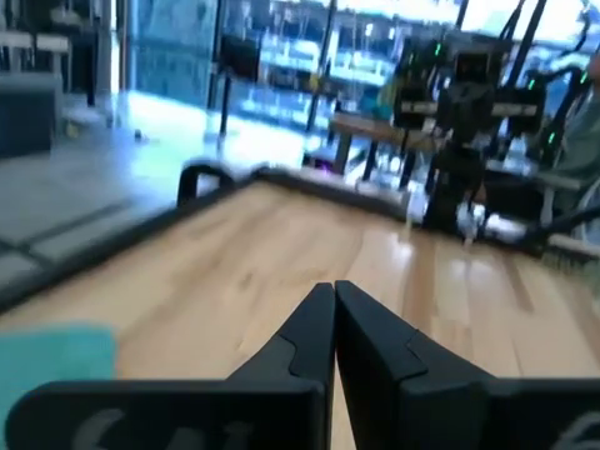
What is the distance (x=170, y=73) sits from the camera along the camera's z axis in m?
3.849

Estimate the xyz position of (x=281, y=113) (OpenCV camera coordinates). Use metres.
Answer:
(-0.168, -1.012, 3.675)

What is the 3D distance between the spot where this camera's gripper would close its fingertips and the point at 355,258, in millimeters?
454

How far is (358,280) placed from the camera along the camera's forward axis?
1.638 ft

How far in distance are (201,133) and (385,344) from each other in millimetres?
4247

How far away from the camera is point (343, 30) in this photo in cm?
313.6

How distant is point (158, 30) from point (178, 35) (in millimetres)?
206

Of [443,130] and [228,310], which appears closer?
[228,310]

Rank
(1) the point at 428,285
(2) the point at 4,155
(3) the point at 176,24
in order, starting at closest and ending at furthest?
1. (1) the point at 428,285
2. (2) the point at 4,155
3. (3) the point at 176,24

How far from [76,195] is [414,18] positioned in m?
2.587

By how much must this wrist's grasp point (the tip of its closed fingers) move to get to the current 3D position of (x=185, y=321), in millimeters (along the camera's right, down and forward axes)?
(-112, 68, 254)

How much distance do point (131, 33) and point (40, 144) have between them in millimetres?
1682

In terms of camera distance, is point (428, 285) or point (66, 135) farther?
point (66, 135)

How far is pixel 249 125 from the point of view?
12.336 feet

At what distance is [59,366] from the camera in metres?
0.202

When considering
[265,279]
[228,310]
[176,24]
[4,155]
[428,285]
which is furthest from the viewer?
[176,24]

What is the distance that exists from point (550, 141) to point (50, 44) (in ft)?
10.638

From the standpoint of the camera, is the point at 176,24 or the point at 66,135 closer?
the point at 66,135

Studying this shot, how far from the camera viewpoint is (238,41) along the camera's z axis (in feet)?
10.791

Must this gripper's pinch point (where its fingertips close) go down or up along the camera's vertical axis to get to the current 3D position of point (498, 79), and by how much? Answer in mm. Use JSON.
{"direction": "up", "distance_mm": 214}

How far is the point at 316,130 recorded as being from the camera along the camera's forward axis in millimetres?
3637

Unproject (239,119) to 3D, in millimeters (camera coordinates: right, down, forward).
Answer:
(-567, -980, 3761)

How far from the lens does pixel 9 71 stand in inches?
110.51

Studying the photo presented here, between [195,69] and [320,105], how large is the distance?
127.1cm

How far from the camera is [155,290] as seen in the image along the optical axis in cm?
39.6

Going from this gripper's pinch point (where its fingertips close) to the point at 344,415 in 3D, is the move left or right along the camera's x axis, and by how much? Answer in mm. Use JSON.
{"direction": "right", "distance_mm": 25}

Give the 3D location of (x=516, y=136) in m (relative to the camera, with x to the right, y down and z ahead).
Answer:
(0.284, -0.115, 0.533)
